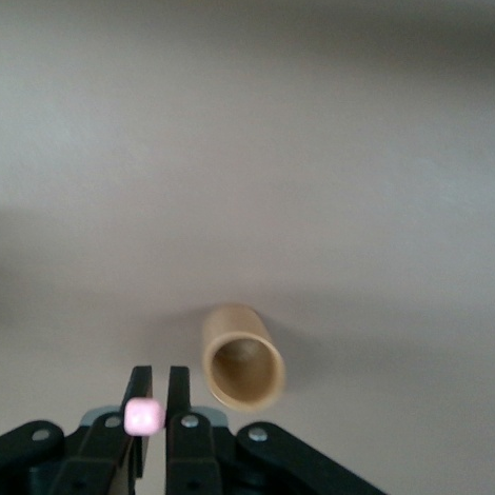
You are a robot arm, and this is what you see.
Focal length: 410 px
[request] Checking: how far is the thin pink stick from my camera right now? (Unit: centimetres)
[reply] 12 cm.
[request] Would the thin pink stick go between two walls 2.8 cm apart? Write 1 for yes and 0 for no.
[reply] 1
